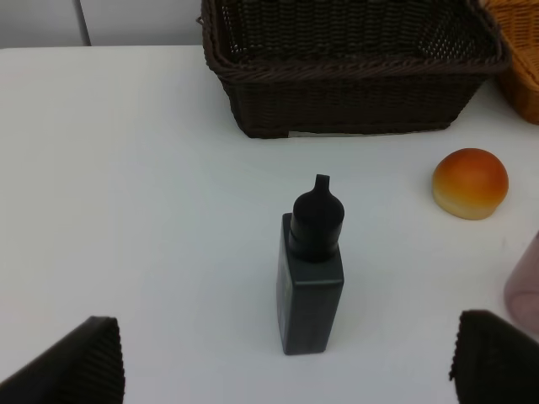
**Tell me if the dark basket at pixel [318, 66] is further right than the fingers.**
Yep.

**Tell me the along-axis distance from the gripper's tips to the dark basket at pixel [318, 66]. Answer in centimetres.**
36.3

